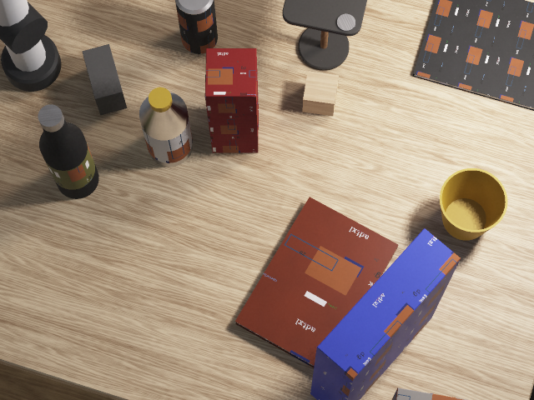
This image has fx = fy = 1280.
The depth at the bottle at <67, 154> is 5.4 feet.
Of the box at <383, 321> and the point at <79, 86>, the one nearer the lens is the box at <383, 321>.
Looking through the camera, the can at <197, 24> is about 5.8 feet away.
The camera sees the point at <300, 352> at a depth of 5.6 feet.
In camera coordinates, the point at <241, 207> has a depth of 5.8 feet.
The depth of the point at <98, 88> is 5.8 feet.
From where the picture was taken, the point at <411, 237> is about 5.8 feet away.
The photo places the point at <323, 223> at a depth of 5.8 feet.
